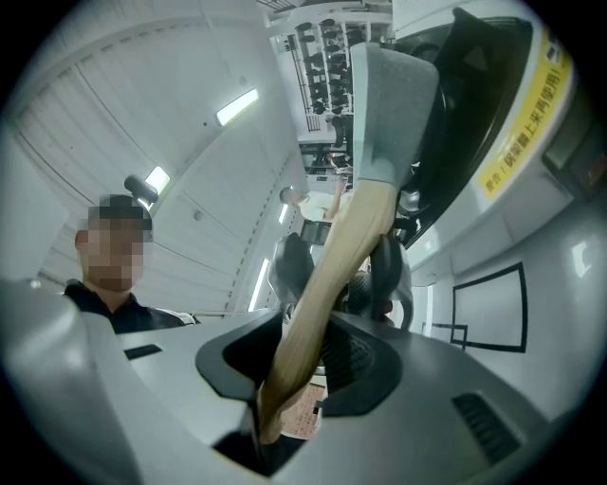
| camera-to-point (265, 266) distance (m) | 3.12 |
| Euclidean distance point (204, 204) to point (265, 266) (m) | 1.80 |
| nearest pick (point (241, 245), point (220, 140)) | point (220, 140) |
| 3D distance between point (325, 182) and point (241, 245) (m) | 3.77 |
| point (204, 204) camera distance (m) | 1.85 |
